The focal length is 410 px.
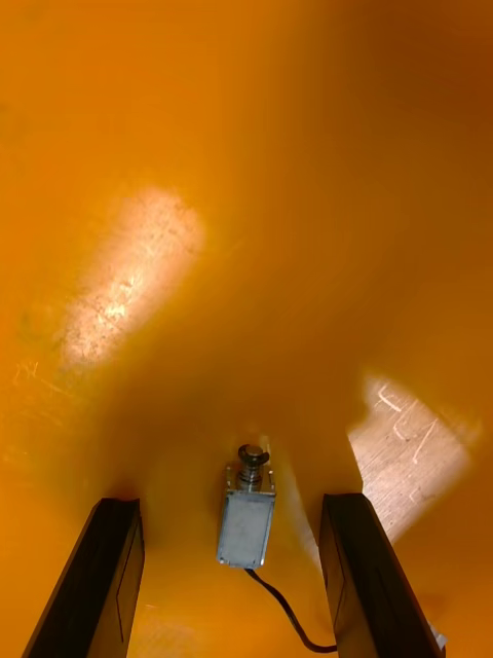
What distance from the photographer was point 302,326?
84 mm

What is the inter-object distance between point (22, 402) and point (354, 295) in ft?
0.251

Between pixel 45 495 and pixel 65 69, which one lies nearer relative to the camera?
pixel 65 69

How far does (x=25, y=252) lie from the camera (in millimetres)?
80

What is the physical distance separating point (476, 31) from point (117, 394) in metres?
0.096

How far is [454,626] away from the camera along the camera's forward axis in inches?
4.33

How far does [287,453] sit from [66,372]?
0.053m

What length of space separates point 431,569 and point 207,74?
126mm

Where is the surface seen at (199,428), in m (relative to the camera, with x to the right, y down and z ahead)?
(-0.008, 0.025, 0.092)

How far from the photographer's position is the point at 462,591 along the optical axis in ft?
0.348

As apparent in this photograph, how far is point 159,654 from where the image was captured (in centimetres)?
11.6

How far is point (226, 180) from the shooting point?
0.247ft

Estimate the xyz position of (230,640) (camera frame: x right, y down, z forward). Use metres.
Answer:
(-0.002, 0.091, 0.113)

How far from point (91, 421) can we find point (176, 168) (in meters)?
0.058

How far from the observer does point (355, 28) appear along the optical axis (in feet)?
0.221

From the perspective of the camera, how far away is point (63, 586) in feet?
0.238

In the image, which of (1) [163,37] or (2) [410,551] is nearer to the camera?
(1) [163,37]

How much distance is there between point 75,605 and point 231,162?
83 mm

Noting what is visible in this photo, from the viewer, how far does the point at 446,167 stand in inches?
2.90

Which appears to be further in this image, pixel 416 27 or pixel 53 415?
pixel 53 415

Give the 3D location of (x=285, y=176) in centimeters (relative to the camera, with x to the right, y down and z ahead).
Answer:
(0.9, -2.7, 7.5)
